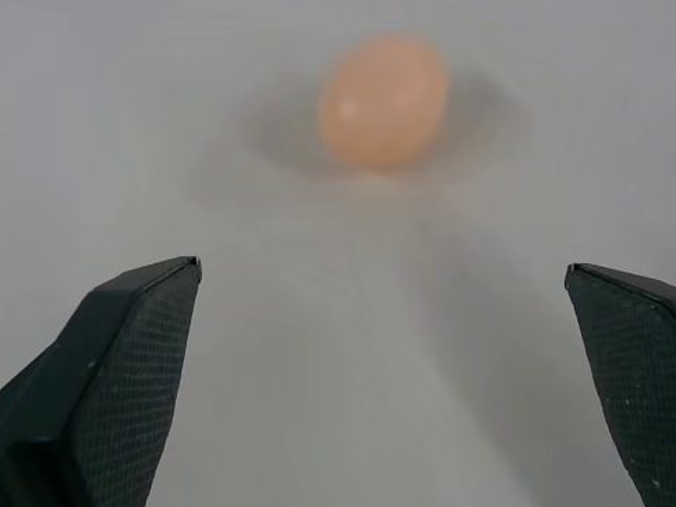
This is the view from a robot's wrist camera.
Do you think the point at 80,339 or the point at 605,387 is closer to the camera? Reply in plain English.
Pretty sure it's the point at 80,339.
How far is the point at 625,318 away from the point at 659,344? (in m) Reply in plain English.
They're about 0.009 m apart.
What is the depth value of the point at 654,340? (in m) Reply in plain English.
That's 0.076 m.
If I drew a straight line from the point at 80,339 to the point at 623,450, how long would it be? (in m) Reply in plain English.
About 0.078 m, straight-line.
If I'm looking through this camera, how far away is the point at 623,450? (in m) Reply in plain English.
About 0.082 m from the camera.
